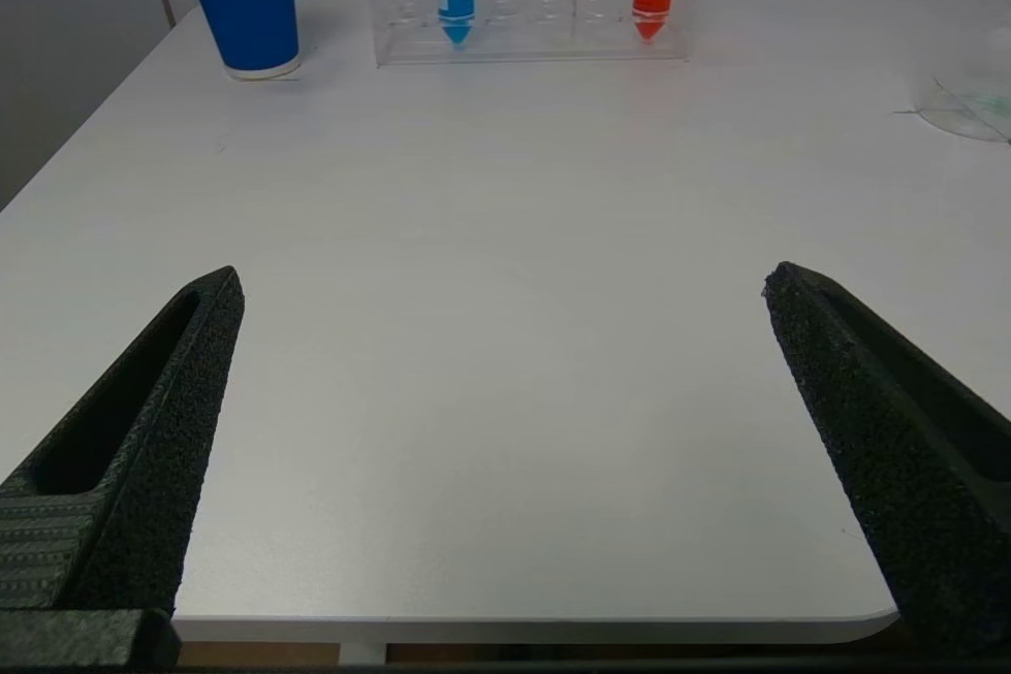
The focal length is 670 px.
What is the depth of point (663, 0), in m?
0.476
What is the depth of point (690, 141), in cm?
41.0
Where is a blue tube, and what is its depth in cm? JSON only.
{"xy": [455, 6], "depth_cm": 49.0}
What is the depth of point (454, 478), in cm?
24.2
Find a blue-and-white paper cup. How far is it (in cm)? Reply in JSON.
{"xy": [250, 9], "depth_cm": 46.4}
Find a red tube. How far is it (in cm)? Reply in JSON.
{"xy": [653, 0], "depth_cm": 47.9}
